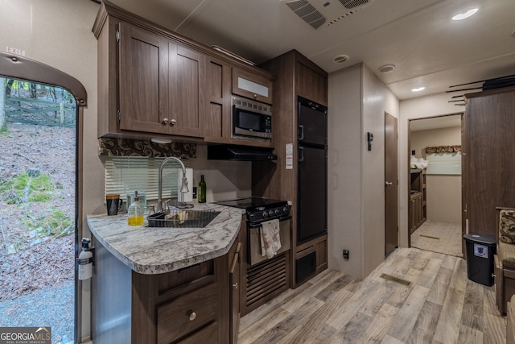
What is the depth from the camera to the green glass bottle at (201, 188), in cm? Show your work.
Edges: (202, 174), (201, 203)
Physical size across the line of sight ≈ 30.4 cm
Size in the image = √((202 - 201)² + (203 - 174)²) = 29 px
Focal length ≈ 230 px
Depth = focal length × physical size / size in the image = 230 × 30.4 / 29 = 241.1 cm
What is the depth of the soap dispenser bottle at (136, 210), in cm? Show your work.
Edges: (135, 190), (135, 226)
Physical size across the line of sight ≈ 22.9 cm
Size in the image = 226 - 190 = 36 px
Depth = focal length × physical size / size in the image = 230 × 22.9 / 36 = 146.3 cm
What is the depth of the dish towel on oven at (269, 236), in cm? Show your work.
Edges: (269, 220), (271, 257)
Physical size across the line of sight ≈ 35.3 cm
Size in the image = √((271 - 269)² + (257 - 220)²) = 37 px
Depth = focal length × physical size / size in the image = 230 × 35.3 / 37 = 219.4 cm
